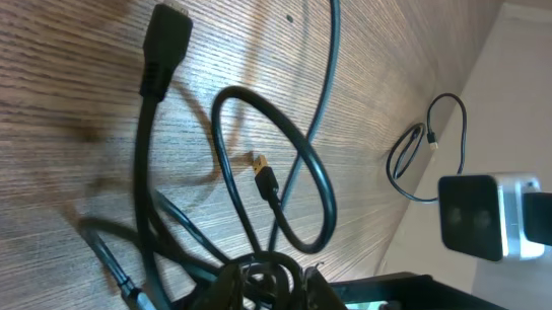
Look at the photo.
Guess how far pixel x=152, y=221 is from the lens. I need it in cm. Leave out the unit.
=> 18.1
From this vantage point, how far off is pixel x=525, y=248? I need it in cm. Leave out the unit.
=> 13.9
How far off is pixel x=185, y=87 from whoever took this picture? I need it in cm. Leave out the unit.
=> 16.7
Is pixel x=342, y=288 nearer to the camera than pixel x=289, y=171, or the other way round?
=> pixel x=342, y=288
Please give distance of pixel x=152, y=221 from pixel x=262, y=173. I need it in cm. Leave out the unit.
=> 8.4
